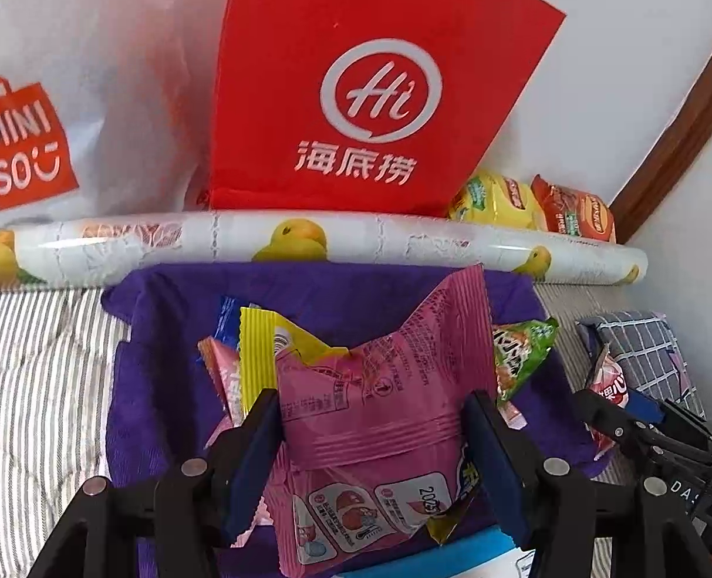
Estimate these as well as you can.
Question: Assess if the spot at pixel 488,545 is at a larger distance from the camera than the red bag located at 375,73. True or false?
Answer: False.

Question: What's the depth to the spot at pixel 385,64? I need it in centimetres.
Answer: 20.3 cm.

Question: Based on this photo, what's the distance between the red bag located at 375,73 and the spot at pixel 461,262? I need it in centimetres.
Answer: 17.7 cm.

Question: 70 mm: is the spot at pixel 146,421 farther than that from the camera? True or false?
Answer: True.

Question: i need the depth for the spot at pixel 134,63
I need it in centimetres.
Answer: 15.6 cm.

